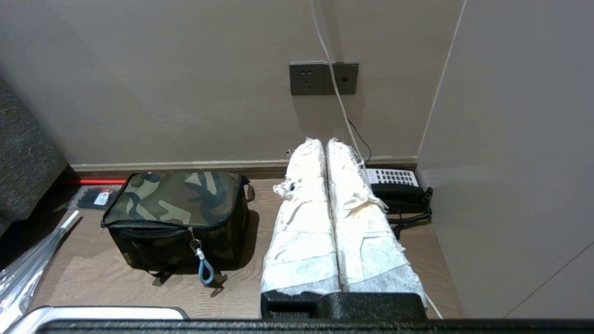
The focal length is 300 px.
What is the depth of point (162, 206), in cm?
73.3
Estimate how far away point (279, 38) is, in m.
0.71
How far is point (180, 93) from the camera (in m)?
0.82
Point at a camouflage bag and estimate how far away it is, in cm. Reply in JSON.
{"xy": [174, 208], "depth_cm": 73.1}
